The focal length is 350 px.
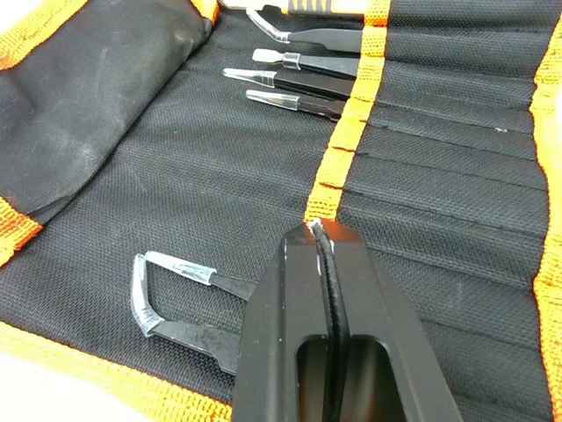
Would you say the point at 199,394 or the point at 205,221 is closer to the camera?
the point at 199,394

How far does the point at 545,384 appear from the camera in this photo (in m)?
0.078

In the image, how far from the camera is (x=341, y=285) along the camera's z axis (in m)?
0.065

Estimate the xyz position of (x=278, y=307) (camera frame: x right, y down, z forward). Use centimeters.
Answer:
(-0.1, 1.8, 6.3)

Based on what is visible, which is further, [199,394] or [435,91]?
[435,91]

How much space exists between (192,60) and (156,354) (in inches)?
5.27

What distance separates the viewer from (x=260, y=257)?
103 millimetres

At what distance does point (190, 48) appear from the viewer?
164 millimetres

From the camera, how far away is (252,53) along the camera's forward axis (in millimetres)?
163

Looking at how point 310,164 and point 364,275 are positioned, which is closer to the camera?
point 364,275

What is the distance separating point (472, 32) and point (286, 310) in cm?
14.1

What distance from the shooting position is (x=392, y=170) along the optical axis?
11.4cm

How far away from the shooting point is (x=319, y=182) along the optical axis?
11.4cm

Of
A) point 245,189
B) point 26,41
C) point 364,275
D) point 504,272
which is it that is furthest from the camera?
point 26,41

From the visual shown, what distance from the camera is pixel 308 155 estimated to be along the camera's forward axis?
12.2 centimetres

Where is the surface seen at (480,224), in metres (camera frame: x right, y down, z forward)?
(0.057, 0.005, 0.098)

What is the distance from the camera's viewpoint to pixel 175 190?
0.390 feet

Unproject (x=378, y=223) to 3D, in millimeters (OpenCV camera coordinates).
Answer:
(29, 5, 104)

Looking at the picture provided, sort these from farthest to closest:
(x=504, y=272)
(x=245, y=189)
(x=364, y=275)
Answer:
(x=245, y=189) → (x=504, y=272) → (x=364, y=275)

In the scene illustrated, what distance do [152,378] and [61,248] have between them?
54mm

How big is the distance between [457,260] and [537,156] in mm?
52

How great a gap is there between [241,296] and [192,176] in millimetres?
48
